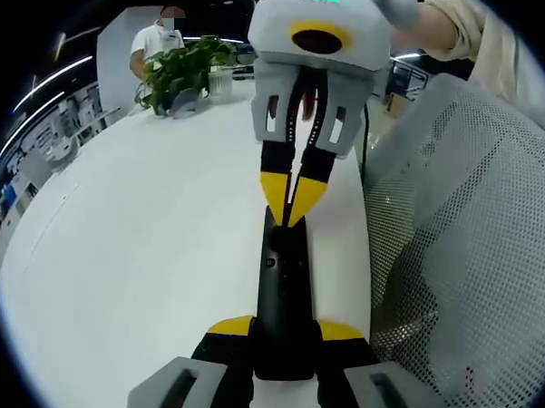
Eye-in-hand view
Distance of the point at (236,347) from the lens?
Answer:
6.4 centimetres
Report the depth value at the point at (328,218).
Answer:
19.1 centimetres
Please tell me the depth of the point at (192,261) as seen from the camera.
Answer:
15.2 centimetres
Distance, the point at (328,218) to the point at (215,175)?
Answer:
15.6 centimetres
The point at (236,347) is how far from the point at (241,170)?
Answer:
22.3 centimetres
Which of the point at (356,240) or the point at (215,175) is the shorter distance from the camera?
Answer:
the point at (356,240)
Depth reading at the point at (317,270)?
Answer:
14.7 centimetres
